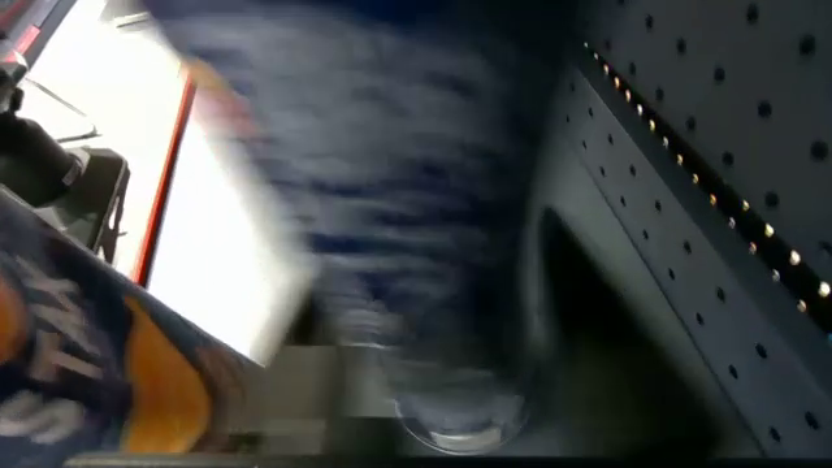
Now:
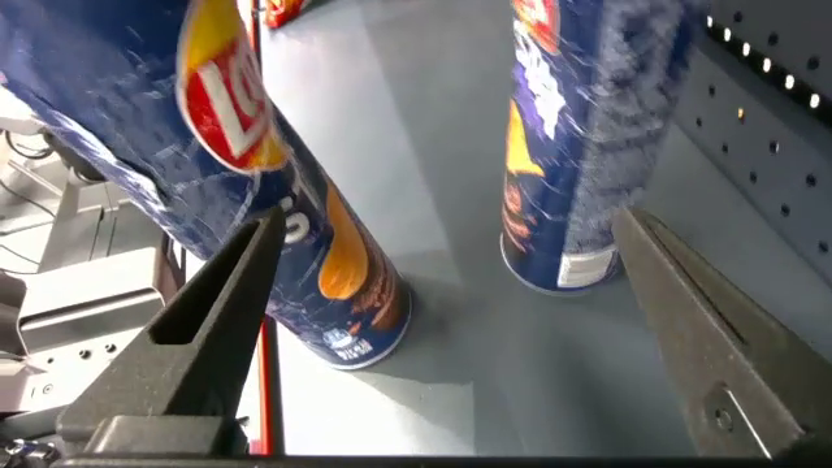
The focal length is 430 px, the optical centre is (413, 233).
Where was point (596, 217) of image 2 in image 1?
[448, 419]
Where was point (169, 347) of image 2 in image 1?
on the gripper
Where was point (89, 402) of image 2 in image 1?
on the gripper
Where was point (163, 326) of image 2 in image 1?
on the gripper
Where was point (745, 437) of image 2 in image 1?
on the gripper
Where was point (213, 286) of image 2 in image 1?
on the gripper
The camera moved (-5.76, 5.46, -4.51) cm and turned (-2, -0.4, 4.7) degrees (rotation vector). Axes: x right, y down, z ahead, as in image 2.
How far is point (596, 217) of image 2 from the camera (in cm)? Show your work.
Match in image 1: (448, 419)
Lens distortion: small
Corrected for the turn = (448, 419) rotated by (2, 0.4, -4.7) degrees = (465, 398)
Parallax in y = 398 − 217 = 181 px
Pixels from centre = 398 − 233 = 165 px
Depth = (focal length × move down − pixels from centre × move ahead) ÷ parallax = (430 × 5.46 − 165 × (-4.51)) ÷ 181 = (2347.8 − (-744.15)) ÷ 181 = 3091.95 ÷ 181 = 17.1 cm
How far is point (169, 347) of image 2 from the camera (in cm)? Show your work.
Match in image 1: it moves with the camera, so can't triangulate
Estimated depth ≈ 7.8 cm
